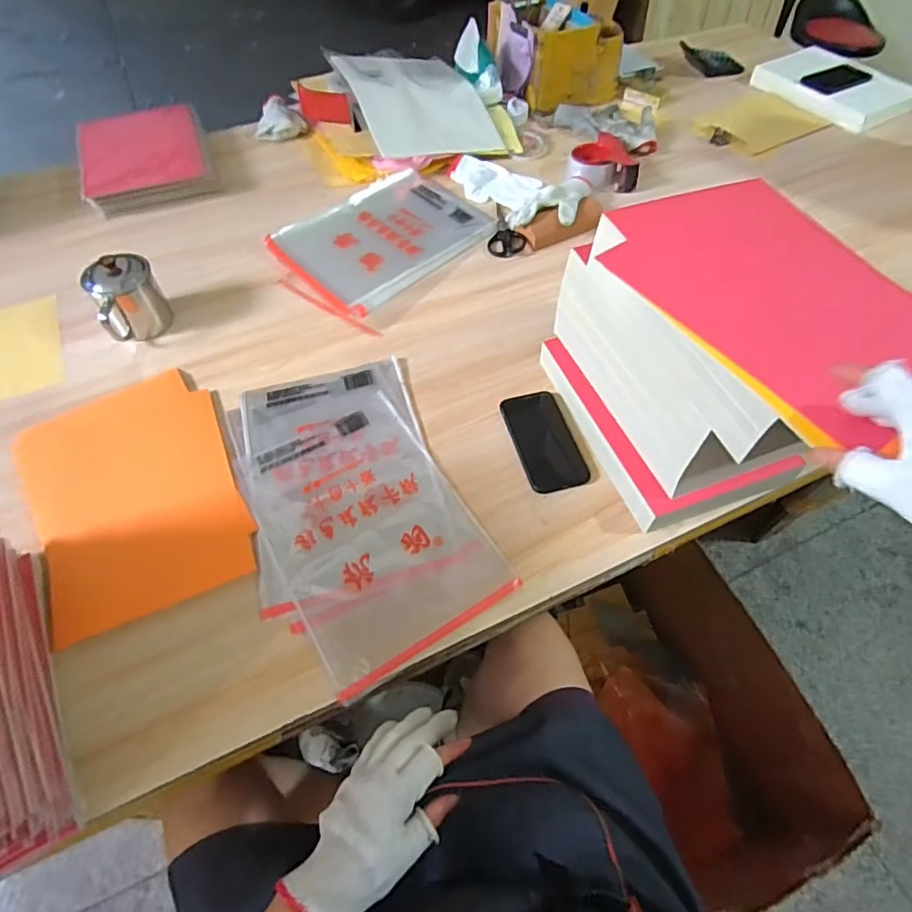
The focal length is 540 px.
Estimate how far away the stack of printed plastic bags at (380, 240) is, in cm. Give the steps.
Edges: (313, 301), (456, 194)
True size across the line of sight ≈ 30.9 cm
Size in the image = √((456 - 313)² + (301 - 194)²) = 179 px
Depth = focal length · true size / size in the image = 540 · 30.9 / 179 = 93.2 cm
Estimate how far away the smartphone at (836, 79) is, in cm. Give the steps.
Edges: (800, 83), (872, 75)
True size across the line of sight ≈ 16.3 cm
Size in the image = √((872 - 800)² + (83 - 75)²) = 72 px
Depth = focal length · true size / size in the image = 540 · 16.3 / 72 = 122.2 cm
